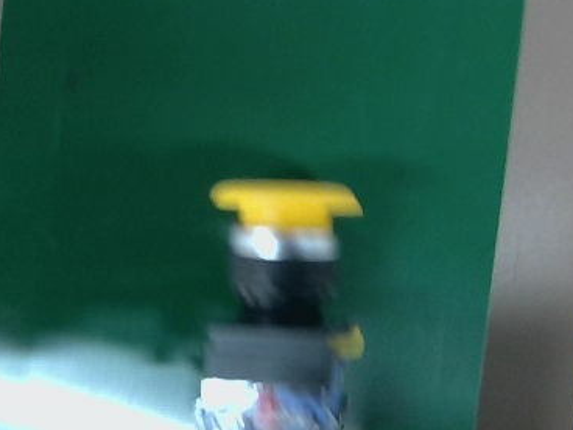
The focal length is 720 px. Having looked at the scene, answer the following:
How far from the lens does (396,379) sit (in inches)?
8.32

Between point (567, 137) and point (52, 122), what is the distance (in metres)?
0.205

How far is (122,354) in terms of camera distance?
0.201 metres

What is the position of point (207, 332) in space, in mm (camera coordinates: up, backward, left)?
(-33, -203, 22)

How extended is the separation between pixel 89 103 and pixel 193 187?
3.7 centimetres

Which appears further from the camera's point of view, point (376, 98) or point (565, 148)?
point (565, 148)

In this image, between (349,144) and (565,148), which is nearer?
(349,144)

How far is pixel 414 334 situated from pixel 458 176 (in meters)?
0.048

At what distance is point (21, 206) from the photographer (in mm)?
196

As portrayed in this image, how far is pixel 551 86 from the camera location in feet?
0.969

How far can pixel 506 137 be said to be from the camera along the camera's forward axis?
213 mm

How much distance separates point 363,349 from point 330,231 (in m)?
0.037

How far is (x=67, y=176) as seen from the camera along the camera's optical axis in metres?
0.198

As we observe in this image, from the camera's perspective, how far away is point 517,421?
0.298 meters

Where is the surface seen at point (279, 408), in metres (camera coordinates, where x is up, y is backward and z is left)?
(-0.049, -0.183, 0.002)

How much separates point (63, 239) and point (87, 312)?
2.1cm

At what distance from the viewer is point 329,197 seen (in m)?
0.199

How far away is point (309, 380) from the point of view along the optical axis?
184 millimetres

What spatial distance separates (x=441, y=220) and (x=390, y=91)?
0.133 ft

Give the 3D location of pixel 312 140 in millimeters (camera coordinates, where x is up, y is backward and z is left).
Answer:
(21, -206, -7)

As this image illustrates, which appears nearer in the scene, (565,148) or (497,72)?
(497,72)
